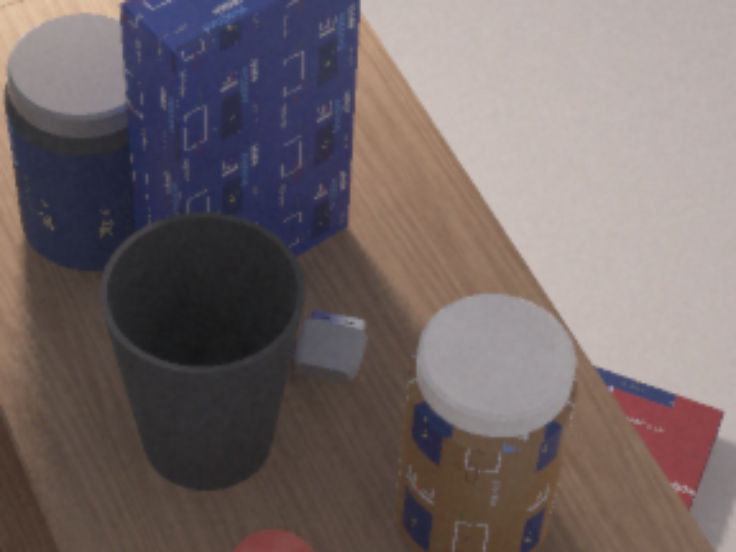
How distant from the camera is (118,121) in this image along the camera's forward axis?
894mm

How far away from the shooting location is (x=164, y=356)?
2.967 ft

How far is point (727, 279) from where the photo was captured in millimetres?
1573

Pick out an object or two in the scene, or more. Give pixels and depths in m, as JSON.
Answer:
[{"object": "jar", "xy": [484, 433], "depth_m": 0.787}, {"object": "box", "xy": [249, 83], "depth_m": 0.861}, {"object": "plug", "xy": [330, 348], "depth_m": 0.932}]

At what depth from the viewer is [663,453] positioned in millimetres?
1424

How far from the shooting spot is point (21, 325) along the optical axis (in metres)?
0.95

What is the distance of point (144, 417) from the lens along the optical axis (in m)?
0.86

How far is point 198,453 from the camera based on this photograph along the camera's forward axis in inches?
34.04

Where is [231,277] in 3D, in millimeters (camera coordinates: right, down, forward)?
(-60, 1, 879)

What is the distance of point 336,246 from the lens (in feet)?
3.24
